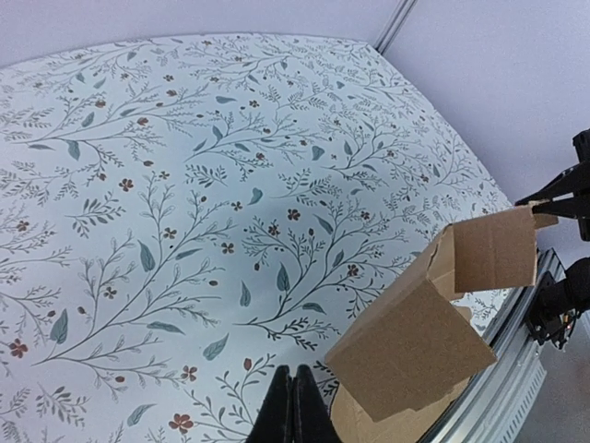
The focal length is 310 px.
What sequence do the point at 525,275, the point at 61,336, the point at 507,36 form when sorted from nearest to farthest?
the point at 525,275, the point at 61,336, the point at 507,36

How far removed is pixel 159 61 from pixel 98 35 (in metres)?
0.135

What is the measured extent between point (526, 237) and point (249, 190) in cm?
30.1

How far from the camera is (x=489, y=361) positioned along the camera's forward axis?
10.7cm

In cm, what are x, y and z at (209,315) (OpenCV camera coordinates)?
(-7.7, 9.2, 27.9)

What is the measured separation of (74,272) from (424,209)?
48.0 centimetres

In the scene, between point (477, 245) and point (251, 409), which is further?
point (477, 245)

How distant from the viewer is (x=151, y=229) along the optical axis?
30.2 cm

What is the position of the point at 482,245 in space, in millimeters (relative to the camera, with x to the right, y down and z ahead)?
(97, 15, 140)

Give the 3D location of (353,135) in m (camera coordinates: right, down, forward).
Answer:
(0.102, -0.136, 0.506)

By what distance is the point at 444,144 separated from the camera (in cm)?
61.9

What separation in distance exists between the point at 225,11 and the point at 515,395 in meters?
0.839

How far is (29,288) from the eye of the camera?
0.724 ft

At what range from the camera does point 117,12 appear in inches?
15.76

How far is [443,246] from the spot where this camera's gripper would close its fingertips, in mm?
100

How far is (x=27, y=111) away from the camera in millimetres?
311

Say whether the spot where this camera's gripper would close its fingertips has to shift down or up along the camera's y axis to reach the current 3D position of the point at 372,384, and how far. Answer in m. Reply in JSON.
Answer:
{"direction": "down", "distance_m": 0.032}

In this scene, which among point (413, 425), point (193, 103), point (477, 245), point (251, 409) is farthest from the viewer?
point (193, 103)

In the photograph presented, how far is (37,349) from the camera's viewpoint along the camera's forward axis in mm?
198

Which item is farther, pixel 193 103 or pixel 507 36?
pixel 507 36

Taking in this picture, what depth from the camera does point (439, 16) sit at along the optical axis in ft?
2.162

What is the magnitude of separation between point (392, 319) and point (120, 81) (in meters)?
0.472

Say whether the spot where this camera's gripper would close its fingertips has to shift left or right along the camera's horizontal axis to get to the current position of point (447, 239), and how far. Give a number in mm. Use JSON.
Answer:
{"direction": "right", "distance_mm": 80}

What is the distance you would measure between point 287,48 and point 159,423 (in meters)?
0.664

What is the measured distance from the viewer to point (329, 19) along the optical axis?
668 mm

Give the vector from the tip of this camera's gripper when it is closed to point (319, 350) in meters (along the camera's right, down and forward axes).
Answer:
(0.027, 0.081, 0.203)
